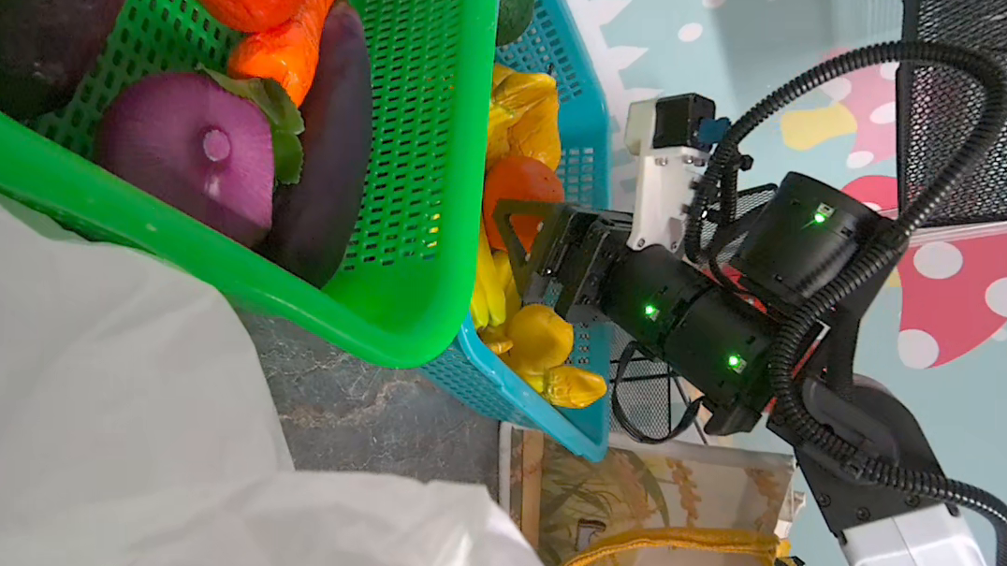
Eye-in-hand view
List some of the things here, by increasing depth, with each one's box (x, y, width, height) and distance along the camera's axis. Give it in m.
purple onion: [95, 72, 179, 174], 0.238 m
yellow bell pepper: [488, 65, 73, 105], 0.445 m

